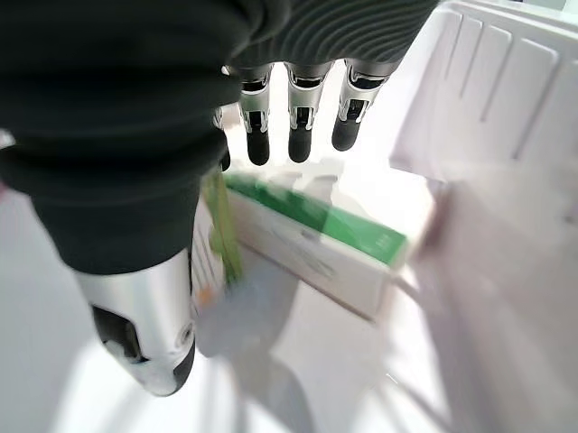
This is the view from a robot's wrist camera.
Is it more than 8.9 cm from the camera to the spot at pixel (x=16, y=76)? Nope
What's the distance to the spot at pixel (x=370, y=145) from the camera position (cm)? Approximately 20.4 cm.
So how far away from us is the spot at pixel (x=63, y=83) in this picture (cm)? Close to 4.0 cm.
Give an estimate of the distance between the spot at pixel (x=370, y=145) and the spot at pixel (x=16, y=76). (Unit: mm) It's about 196 mm.
